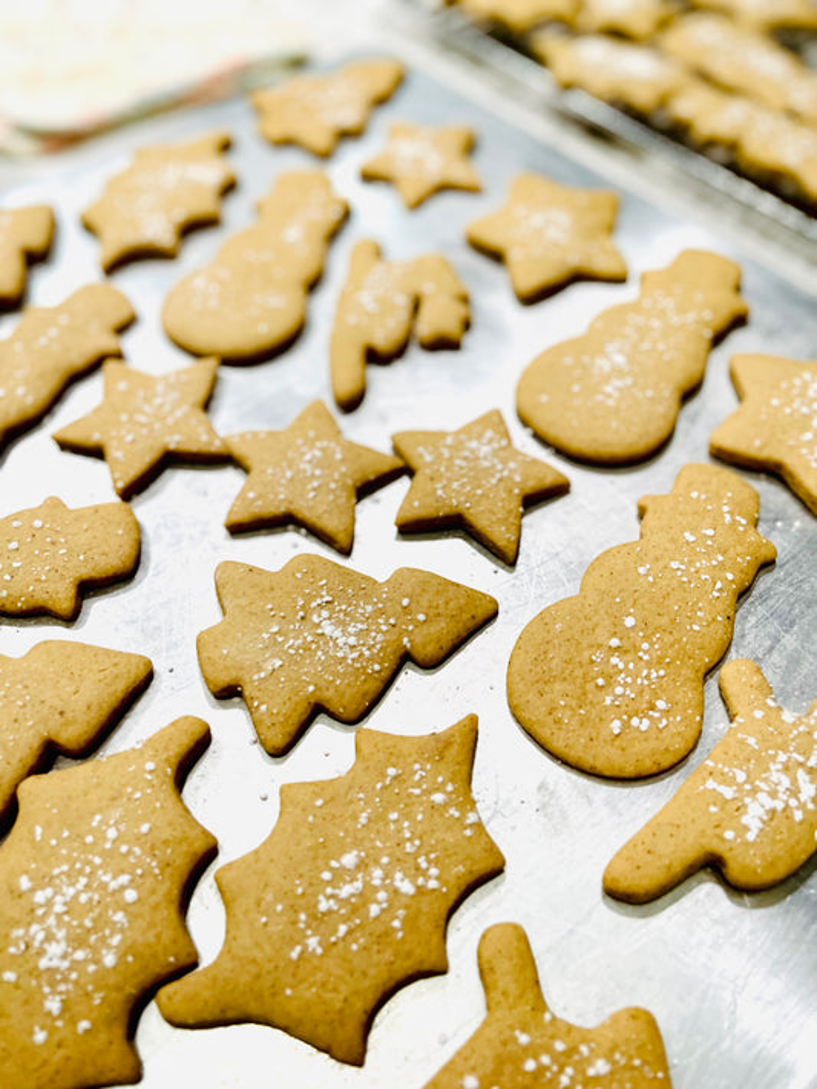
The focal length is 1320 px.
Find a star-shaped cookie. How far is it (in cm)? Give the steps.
Position in the image: (305, 477)
Edges: (247, 480), (402, 470)
Size in pixels = sqrt((402 - 247)^2 + (480 - 470)^2) = 155 px
Actual size: about 4.9 cm
Depth = focal length * actual size / size in pixels = 1320 * 4.9 / 155 = 41.7 cm
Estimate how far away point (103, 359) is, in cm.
45.5
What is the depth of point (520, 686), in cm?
37.4
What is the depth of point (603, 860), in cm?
35.0
